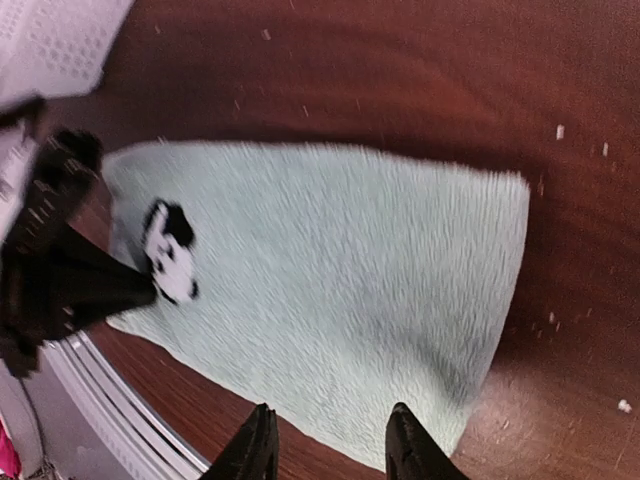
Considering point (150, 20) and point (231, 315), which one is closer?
point (231, 315)

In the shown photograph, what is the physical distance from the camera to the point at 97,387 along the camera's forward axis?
0.909 ft

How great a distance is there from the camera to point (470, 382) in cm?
12.7

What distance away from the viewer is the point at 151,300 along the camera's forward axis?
7.89 inches

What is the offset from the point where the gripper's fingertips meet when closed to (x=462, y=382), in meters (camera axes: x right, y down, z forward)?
(0.057, 0.007, 0.036)

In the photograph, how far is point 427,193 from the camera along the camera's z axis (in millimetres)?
137

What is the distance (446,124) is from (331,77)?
0.207 feet

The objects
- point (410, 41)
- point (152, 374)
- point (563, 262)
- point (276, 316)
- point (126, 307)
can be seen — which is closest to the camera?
point (563, 262)

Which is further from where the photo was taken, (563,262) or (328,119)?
(328,119)

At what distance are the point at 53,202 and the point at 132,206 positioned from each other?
118mm

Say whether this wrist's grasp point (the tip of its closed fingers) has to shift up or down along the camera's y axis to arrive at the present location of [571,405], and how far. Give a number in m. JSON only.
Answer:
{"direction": "down", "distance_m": 0.021}

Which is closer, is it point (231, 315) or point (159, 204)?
point (231, 315)

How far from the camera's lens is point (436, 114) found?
138 millimetres

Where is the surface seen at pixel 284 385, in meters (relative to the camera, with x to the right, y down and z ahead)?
(-0.022, 0.079, 0.170)

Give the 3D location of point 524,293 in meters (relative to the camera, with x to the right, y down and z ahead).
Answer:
(0.083, 0.023, 0.123)

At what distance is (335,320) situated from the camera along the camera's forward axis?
0.15 metres

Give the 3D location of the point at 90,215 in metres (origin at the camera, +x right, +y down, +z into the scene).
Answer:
(-0.220, -0.021, 0.265)

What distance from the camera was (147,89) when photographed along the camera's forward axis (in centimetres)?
22.5

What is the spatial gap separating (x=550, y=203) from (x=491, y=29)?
8.4 cm

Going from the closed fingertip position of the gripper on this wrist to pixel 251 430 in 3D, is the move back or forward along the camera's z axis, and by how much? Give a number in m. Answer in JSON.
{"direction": "back", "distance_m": 0.017}

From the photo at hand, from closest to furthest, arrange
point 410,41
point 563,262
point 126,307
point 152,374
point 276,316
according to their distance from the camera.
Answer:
point 563,262 < point 410,41 < point 276,316 < point 126,307 < point 152,374

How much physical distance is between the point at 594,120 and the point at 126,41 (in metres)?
0.36

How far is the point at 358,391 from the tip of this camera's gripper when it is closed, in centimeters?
6.3

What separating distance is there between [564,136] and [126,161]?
0.875 ft

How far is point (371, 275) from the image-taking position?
147 millimetres

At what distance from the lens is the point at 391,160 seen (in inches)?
5.63

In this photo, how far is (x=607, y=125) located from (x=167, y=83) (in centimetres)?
26.9
